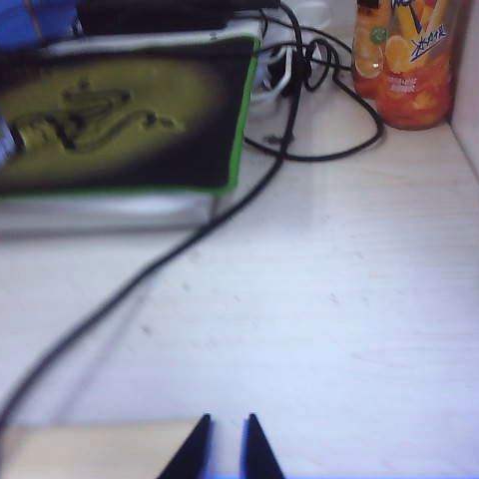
If the hand keeps moving straight where it points, how far until the fingertips are level with the bottle at x=415, y=89? A rough figure will do.
13 in.
Does reaching the bottle at x=415, y=89 mean moving the hand left or right?
Right.
